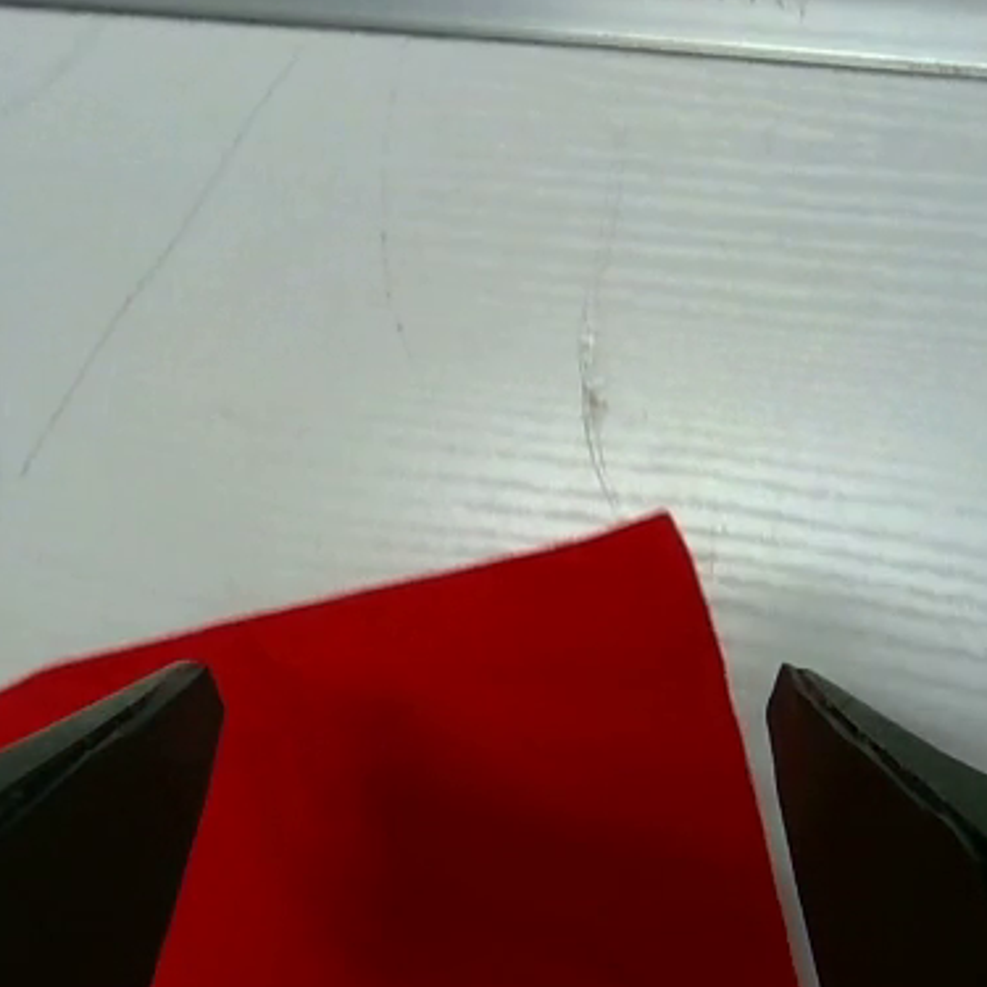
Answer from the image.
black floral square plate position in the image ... Not in this picture.
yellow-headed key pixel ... Yellow-headed key not visible.
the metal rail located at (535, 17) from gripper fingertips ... 0.129 metres.
